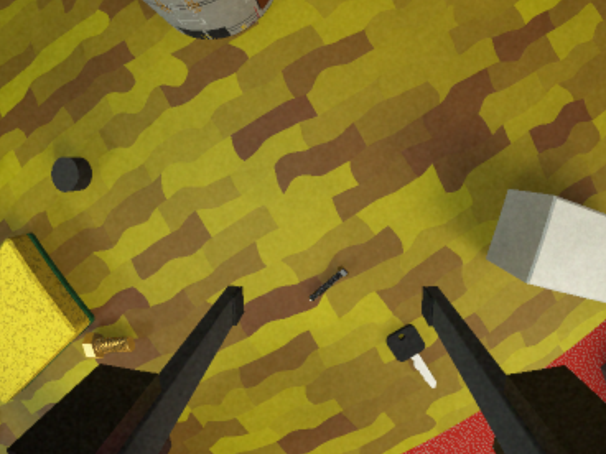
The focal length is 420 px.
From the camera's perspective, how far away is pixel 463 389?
0.792 ft

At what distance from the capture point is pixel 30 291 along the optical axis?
219 mm

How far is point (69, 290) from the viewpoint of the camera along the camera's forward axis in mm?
241

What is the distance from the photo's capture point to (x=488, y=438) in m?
1.188

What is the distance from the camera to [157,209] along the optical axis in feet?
0.768

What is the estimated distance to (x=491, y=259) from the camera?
0.719ft

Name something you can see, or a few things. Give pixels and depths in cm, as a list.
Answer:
- bolt [330,283]: 23.0 cm
- cap [71,173]: 21.8 cm
- sponge [18,316]: 22.2 cm
- block [575,249]: 17.0 cm
- key [410,349]: 23.5 cm

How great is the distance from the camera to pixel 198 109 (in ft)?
0.735

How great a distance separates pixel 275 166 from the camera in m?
0.227
